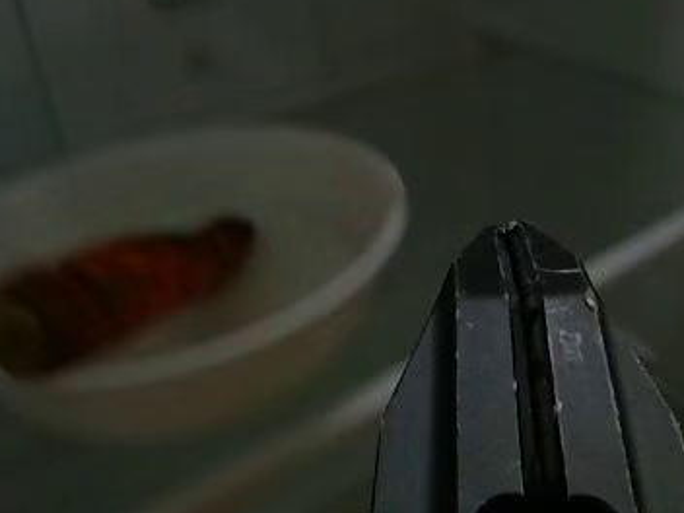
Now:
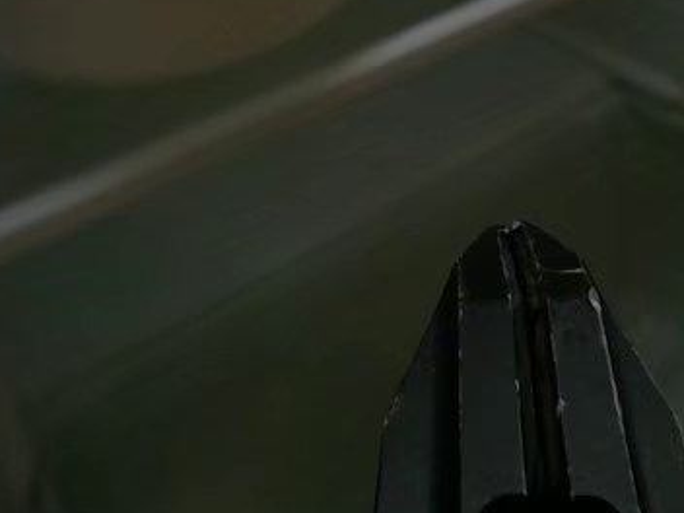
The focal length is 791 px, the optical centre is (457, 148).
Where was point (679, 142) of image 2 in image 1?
hidden
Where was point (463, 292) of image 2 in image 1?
on the gripper
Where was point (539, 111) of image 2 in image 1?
hidden
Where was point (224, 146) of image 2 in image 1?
[228, 498]
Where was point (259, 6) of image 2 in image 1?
[264, 380]
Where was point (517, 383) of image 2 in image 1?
on the gripper
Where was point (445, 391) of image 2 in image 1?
on the gripper
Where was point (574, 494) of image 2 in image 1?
on the gripper
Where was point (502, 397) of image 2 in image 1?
on the gripper
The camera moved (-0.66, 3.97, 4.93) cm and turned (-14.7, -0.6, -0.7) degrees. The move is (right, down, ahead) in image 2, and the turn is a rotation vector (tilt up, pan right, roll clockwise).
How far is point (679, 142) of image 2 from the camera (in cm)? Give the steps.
In image 1: hidden, so can't triangulate
Depth by eye: about 53.6 cm
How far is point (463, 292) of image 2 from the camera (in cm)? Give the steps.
In image 1: it moves with the camera, so can't triangulate
Depth by eye: about 8.7 cm
